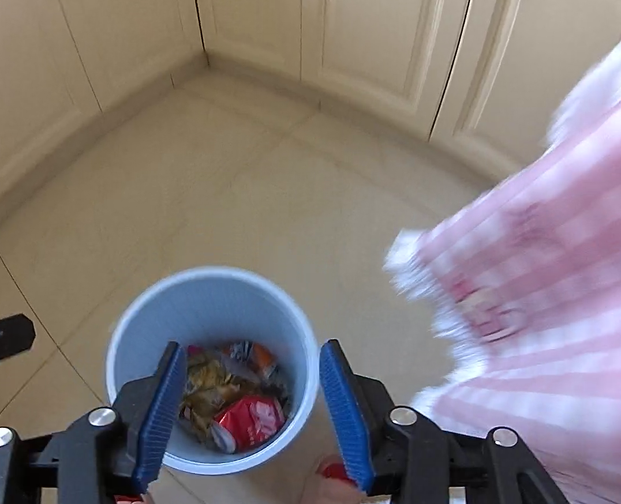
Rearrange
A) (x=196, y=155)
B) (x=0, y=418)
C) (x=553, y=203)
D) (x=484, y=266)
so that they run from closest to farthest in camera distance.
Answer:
(x=553, y=203) < (x=484, y=266) < (x=0, y=418) < (x=196, y=155)

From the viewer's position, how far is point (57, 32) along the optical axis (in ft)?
1.882

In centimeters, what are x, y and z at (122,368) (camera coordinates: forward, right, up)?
(33.1, -19.9, -12.6)

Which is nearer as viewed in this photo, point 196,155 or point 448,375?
point 448,375

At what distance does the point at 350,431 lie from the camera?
82 millimetres

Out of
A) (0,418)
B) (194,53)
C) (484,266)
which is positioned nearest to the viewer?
(484,266)

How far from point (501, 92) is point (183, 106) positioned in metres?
0.876

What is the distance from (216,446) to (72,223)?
0.640 metres

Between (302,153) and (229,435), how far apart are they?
67.9 cm

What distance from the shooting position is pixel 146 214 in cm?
75.4

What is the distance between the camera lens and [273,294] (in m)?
0.410

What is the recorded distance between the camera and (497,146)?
0.752 m

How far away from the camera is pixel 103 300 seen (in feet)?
2.091

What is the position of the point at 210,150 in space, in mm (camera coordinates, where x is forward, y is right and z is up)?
(872, -253, 266)

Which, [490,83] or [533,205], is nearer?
[533,205]

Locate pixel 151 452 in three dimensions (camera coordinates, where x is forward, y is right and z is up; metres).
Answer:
(0.066, -0.035, -0.046)

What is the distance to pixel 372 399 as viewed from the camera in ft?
0.294

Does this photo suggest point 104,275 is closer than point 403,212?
Yes

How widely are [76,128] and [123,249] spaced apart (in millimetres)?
425

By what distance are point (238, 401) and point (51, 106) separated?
0.844m

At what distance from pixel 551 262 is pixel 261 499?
550 mm

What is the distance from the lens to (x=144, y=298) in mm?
367

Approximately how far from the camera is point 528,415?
0.477 feet
